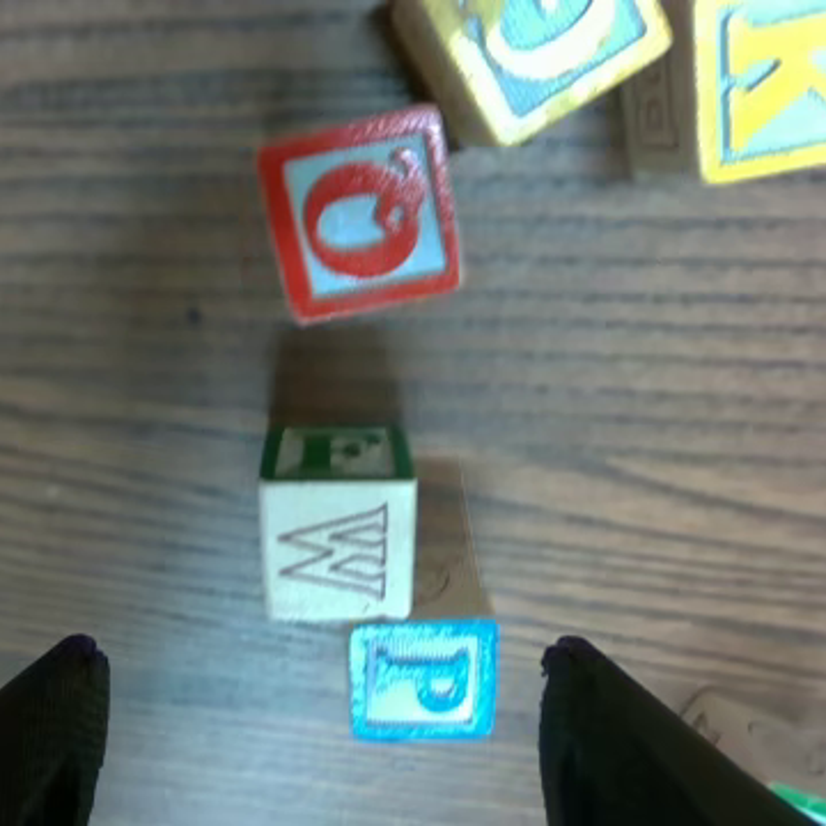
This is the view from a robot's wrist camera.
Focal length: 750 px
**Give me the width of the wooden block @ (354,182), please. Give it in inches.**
1.1 inches

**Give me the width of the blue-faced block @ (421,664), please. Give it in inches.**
1.2 inches

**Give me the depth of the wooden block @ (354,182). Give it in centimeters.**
11.8 centimeters

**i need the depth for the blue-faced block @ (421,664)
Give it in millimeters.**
150 millimeters

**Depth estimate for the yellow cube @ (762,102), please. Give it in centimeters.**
11.3 centimeters

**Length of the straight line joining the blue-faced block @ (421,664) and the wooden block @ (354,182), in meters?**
0.094 meters

